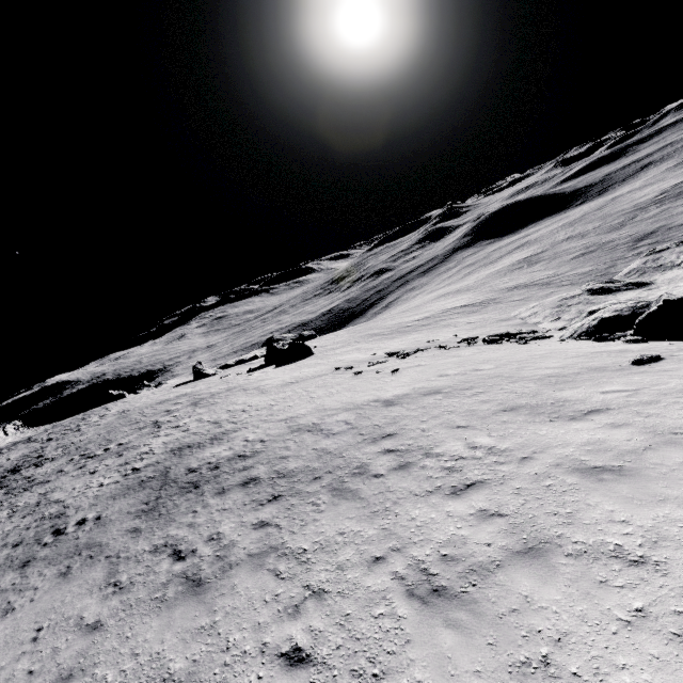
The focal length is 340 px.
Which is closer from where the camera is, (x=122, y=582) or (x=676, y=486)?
(x=676, y=486)

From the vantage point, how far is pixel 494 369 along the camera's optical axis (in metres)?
15.9

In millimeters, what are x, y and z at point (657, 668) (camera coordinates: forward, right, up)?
(3637, 3370, -3483)

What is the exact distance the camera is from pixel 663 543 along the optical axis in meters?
4.95

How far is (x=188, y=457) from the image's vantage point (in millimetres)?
16562

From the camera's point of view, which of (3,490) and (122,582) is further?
(3,490)

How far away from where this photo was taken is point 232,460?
14.3 meters

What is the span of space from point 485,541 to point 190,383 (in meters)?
42.9

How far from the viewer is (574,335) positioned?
69.5 ft

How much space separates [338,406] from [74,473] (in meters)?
18.3

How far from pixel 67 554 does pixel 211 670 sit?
9.76 meters

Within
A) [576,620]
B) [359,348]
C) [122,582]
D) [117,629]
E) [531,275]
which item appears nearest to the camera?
[576,620]

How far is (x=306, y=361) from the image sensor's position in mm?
36844

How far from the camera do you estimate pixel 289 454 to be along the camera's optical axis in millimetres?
12898

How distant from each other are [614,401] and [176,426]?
23.2m

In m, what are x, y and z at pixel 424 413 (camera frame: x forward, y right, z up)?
(12.56, 3.04, -2.65)

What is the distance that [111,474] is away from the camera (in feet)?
60.5

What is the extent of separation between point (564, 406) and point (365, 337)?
35715mm

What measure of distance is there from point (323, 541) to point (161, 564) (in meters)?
4.95

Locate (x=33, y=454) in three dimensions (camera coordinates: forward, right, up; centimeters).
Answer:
(3384, -3051, -1116)

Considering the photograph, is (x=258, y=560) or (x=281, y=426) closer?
(x=258, y=560)

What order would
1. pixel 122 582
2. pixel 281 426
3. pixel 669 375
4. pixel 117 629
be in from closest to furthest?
pixel 117 629
pixel 122 582
pixel 669 375
pixel 281 426

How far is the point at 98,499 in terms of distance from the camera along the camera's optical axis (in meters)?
15.7
